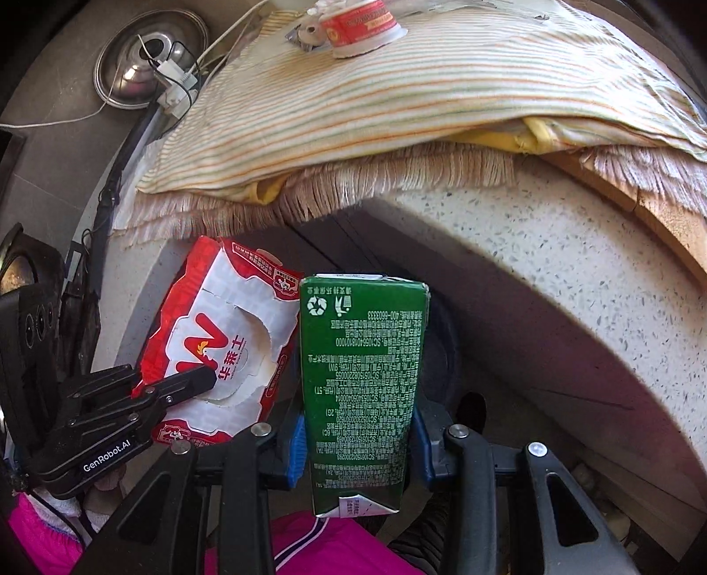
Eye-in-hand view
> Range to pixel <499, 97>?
Close to 8.6 cm.
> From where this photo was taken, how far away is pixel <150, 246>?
I'd say 21.2 cm.
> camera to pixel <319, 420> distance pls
It's roughly 8.9 cm from the lens.
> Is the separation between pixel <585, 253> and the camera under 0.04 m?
no
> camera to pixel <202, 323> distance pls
I'd estimate 16.0 cm.
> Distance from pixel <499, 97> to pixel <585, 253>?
Around 8.2 cm.
